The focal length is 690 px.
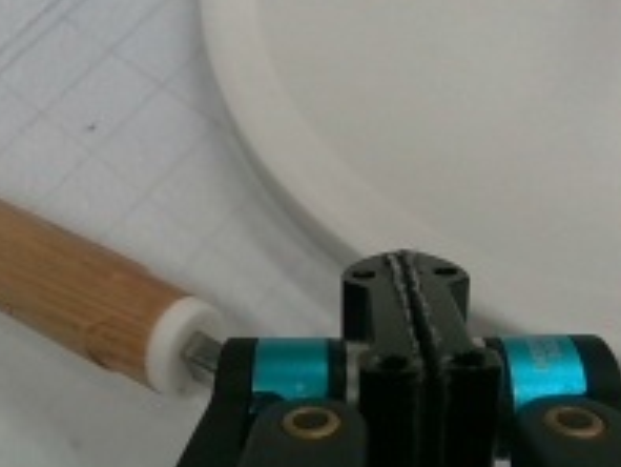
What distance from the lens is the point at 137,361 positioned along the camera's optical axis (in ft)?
0.402

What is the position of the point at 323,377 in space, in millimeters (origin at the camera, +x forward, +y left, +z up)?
(79, -2, -17)

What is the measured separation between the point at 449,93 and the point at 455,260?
0.126ft

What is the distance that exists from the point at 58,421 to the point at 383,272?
8.0cm

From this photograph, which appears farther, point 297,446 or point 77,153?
point 77,153

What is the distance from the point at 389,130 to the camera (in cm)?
14.2

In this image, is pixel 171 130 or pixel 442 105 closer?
pixel 442 105

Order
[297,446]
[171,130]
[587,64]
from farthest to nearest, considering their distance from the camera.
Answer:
1. [171,130]
2. [587,64]
3. [297,446]

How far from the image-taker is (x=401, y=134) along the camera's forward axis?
0.462 feet

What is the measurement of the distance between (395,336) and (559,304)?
53 millimetres

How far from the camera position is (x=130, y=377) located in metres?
0.127

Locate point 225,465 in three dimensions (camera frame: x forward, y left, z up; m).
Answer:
(0.071, 0.009, -0.025)

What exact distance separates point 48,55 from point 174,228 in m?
0.066

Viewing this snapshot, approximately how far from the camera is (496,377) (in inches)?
2.86

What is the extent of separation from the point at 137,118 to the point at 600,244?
0.109m

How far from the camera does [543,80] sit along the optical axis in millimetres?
142

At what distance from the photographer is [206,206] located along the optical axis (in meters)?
0.154

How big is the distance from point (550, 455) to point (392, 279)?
3.5 cm

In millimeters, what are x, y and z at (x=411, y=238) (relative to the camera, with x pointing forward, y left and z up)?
(130, -19, -1)

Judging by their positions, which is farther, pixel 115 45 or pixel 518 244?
pixel 115 45

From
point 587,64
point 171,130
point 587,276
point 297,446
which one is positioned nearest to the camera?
point 297,446

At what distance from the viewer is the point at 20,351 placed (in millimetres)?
144

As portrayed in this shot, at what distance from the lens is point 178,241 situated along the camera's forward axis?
0.494 ft
